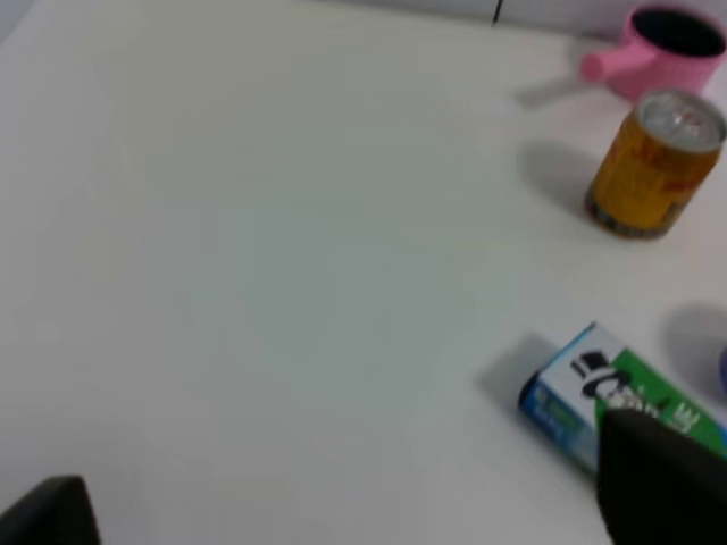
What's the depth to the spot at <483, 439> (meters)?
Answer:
Roughly 0.400 m.
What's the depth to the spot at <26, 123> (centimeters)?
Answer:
Roughly 52.9 cm.
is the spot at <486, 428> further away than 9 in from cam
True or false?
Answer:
True.
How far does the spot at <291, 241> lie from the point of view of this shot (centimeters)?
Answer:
Roughly 48.2 cm.
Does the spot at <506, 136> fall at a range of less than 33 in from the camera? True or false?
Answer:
True.
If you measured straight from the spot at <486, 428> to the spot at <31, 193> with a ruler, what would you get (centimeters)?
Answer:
Roughly 34.8 cm.
